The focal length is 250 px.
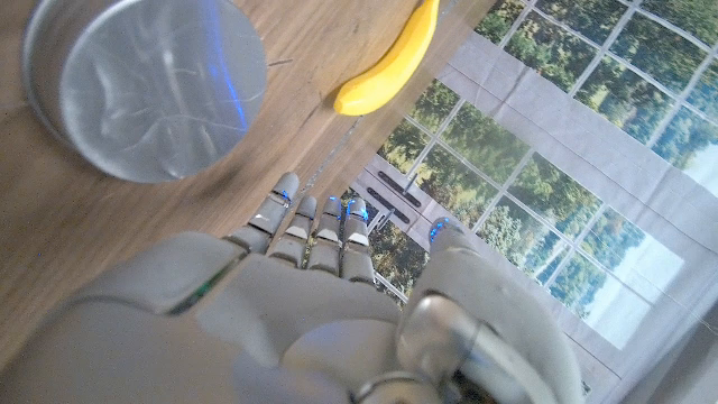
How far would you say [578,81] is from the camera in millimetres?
525

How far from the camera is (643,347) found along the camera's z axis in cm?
46.3

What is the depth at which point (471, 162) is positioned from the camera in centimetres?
57.4

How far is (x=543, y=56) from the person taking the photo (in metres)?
0.543

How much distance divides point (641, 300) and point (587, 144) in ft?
0.951

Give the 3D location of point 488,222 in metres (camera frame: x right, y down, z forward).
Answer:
(0.279, 0.024, 0.558)

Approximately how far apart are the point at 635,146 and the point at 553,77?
197mm

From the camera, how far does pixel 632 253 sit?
47.8 cm

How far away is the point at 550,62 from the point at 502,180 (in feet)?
0.823

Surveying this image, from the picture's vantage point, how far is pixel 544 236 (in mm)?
524

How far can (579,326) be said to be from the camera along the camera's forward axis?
0.494 m

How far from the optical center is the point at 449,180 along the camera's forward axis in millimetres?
582

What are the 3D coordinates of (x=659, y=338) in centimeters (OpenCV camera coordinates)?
(53.7, 21.3, 45.7)

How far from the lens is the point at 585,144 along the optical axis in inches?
20.30

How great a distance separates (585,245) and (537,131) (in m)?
0.234

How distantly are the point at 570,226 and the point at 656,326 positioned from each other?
0.207 meters

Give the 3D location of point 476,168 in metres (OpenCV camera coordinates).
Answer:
(0.258, -0.089, 0.573)

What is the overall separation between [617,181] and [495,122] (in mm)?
251
